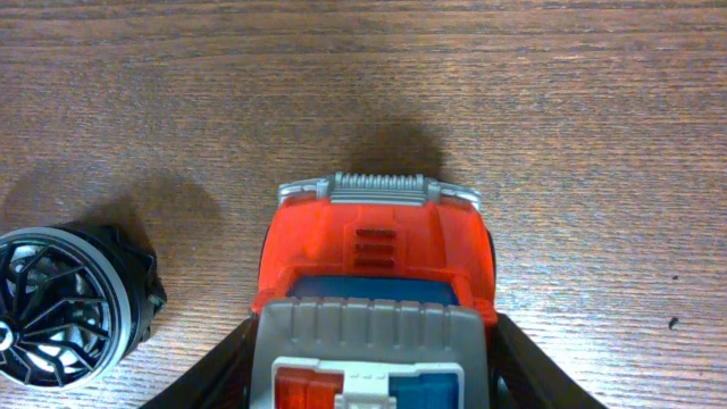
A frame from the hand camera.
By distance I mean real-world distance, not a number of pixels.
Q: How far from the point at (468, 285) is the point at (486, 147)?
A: roughly 5.2 centimetres
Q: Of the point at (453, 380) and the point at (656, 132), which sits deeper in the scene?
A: the point at (656, 132)
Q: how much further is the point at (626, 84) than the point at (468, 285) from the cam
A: roughly 2.9 centimetres
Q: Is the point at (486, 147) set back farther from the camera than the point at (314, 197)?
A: yes
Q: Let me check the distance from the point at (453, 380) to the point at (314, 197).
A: roughly 5.1 centimetres
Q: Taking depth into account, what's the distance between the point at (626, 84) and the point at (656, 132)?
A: roughly 1.8 centimetres
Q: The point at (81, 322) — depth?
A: roughly 10.7 centimetres
